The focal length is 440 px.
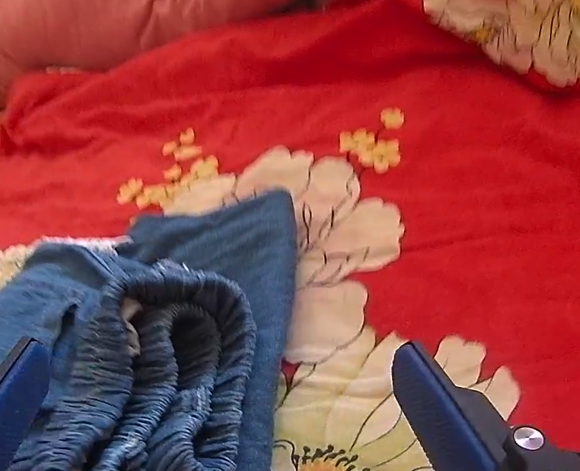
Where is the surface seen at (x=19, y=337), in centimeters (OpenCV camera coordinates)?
(-12.9, 5.1, 18.2)

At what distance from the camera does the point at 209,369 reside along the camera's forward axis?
16.1 centimetres

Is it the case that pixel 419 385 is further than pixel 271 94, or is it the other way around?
pixel 271 94

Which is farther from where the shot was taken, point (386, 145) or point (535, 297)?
point (386, 145)

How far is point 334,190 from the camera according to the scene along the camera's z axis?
26.4cm

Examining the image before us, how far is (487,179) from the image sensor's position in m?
0.238

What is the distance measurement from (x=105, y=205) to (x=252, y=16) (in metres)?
0.237

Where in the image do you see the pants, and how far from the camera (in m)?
(168,398), 0.149 m

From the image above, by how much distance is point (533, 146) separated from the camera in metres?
0.237

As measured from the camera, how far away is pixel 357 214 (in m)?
0.248

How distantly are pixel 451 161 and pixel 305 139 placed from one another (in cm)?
10.5

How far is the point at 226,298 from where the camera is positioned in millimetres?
176

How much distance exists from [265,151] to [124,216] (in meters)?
0.114

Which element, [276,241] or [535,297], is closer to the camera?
[535,297]

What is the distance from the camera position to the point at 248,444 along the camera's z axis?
15.5 cm

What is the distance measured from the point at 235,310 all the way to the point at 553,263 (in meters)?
0.153

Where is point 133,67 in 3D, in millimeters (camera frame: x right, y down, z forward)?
(-159, -176, 416)

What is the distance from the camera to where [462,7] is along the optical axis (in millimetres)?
283
